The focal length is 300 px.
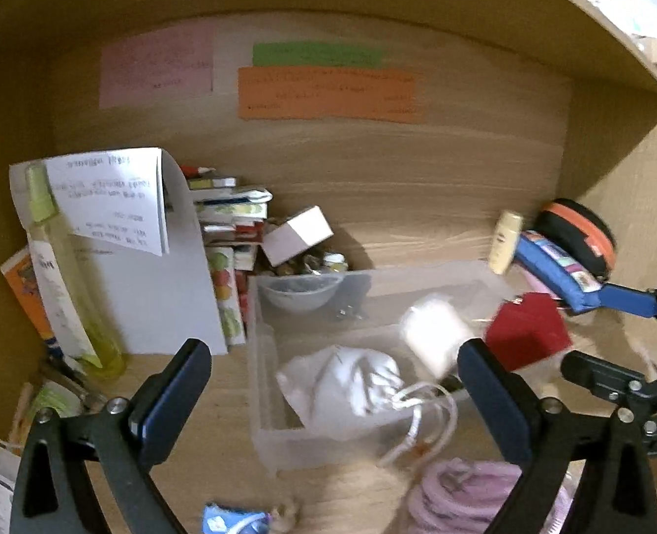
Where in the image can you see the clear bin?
(286, 435)

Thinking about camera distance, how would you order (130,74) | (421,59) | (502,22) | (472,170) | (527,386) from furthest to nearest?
(472,170) → (421,59) → (130,74) → (502,22) → (527,386)

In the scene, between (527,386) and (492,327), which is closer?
(527,386)

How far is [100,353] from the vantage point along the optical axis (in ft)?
0.725

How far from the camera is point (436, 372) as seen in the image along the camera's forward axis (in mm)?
244

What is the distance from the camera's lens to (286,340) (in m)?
0.307

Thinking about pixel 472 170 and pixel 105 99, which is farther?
pixel 472 170

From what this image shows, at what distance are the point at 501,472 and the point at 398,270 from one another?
8.28 inches

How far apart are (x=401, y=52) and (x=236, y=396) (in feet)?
1.335

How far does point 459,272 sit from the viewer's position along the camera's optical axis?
31.6cm

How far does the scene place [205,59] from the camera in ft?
0.826

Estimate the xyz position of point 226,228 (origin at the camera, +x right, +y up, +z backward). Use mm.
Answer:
(-82, 31, -232)

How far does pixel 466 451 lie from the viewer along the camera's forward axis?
0.196 meters

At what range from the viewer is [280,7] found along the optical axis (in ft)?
0.749

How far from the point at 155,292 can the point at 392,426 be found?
0.224 meters

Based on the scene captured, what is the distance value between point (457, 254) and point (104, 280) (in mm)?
471

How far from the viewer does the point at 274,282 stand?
277 millimetres

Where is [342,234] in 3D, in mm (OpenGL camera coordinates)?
(18, 43, -393)
